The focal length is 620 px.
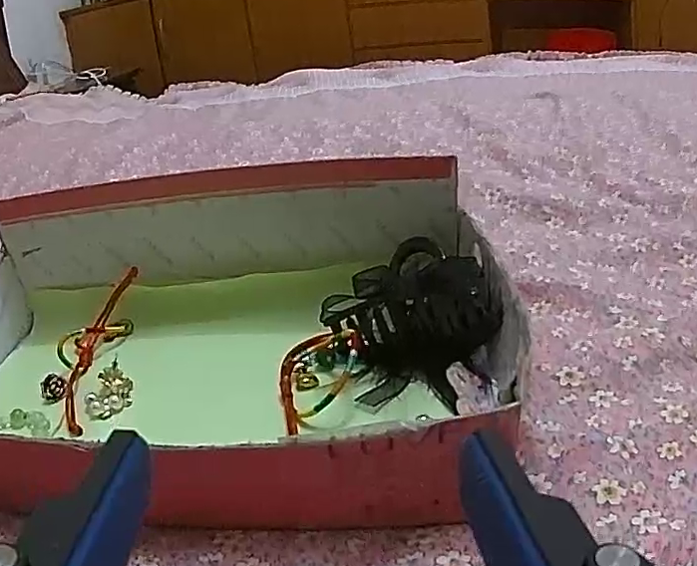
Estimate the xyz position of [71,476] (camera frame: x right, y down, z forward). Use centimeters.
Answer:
(-10.2, 7.2, 20.2)

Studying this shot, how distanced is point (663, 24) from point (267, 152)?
79.07 inches

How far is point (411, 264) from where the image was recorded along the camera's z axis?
0.31 meters

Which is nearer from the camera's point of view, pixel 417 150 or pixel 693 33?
pixel 417 150

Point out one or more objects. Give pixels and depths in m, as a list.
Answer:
- long wooden cabinet (450,11): 2.012 m

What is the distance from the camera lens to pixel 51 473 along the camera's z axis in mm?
203

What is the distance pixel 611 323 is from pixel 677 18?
7.155 ft

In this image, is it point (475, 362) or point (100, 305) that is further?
point (100, 305)

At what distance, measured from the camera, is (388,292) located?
293 mm

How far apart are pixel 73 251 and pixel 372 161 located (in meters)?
0.19

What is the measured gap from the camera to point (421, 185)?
1.031 ft

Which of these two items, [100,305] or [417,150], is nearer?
[100,305]

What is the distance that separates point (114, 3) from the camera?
2099 millimetres

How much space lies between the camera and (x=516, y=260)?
0.36 metres

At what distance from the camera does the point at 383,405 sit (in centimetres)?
26.9

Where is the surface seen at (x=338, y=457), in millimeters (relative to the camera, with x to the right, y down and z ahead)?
(-3, 56, 191)

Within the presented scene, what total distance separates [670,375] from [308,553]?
0.565 feet

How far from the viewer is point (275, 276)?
343 millimetres
